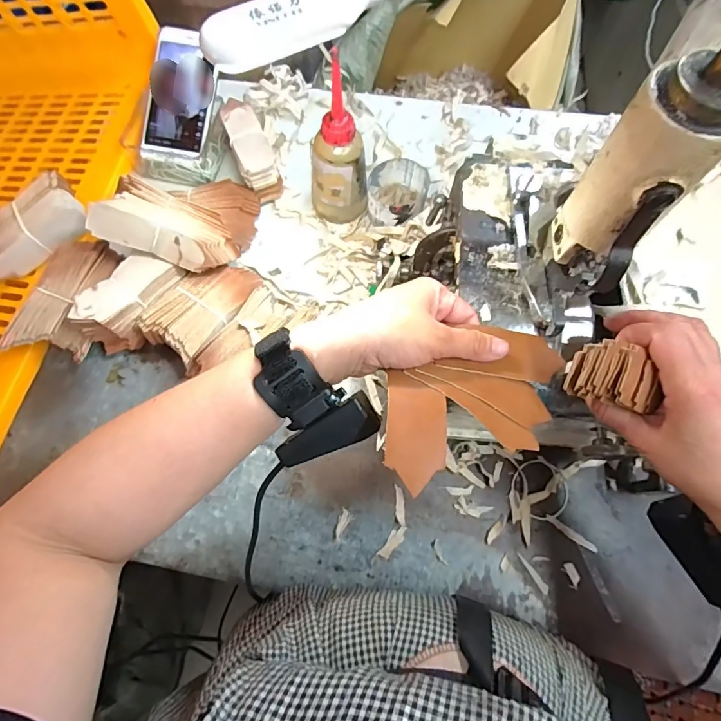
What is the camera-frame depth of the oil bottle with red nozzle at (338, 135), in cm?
45.8
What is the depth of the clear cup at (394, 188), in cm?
51.1
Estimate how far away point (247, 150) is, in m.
0.49
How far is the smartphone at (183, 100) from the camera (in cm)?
51.4
